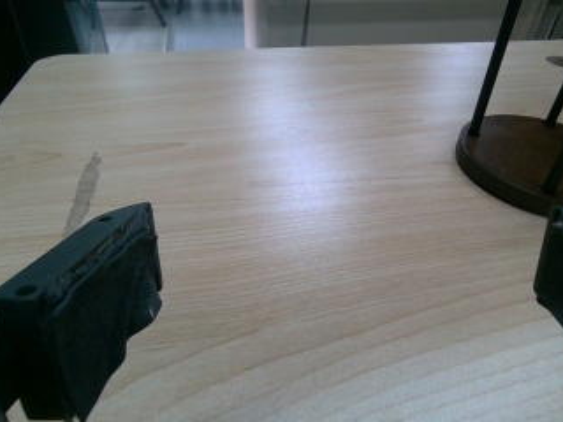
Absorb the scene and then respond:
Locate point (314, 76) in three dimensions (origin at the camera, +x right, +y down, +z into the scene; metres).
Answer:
(0.030, -0.124, 0.350)

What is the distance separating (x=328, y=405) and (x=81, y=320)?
0.088m

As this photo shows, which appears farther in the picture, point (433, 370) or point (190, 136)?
point (190, 136)

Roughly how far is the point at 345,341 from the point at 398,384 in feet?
0.075

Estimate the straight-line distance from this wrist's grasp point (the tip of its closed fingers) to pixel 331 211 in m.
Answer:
0.087

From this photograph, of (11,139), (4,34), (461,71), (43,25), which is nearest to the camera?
(11,139)

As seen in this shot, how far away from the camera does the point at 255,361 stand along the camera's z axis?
0.135 meters

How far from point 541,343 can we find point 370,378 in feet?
0.226

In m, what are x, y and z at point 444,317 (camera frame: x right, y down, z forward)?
(0.065, 0.042, 0.148)

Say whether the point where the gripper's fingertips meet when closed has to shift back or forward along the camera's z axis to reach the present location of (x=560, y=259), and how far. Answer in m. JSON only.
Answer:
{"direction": "back", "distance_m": 0.038}

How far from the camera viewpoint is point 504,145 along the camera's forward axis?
0.757 feet

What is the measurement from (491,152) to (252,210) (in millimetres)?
150

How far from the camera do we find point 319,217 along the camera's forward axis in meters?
0.195

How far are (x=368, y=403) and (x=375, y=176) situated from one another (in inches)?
5.28

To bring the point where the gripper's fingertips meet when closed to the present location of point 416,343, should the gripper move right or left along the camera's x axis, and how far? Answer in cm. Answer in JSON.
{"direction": "right", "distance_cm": 3.3}

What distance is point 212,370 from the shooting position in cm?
13.2

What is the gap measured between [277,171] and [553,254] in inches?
6.50

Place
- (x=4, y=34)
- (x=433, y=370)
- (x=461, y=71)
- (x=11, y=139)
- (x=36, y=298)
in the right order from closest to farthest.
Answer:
(x=36, y=298)
(x=433, y=370)
(x=11, y=139)
(x=461, y=71)
(x=4, y=34)

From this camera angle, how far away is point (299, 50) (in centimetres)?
41.2

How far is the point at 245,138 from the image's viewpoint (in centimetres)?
25.8

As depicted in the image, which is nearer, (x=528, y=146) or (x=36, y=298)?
(x=36, y=298)

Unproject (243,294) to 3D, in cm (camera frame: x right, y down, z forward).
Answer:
(-1.5, 3.4, 15.7)

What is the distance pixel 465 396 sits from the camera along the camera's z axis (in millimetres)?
123

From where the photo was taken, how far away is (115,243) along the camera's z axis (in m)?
0.073

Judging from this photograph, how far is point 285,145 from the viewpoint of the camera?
0.827 ft

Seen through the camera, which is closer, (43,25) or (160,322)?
(160,322)

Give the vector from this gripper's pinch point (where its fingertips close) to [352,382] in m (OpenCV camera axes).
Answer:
(0.007, 0.051, 0.015)
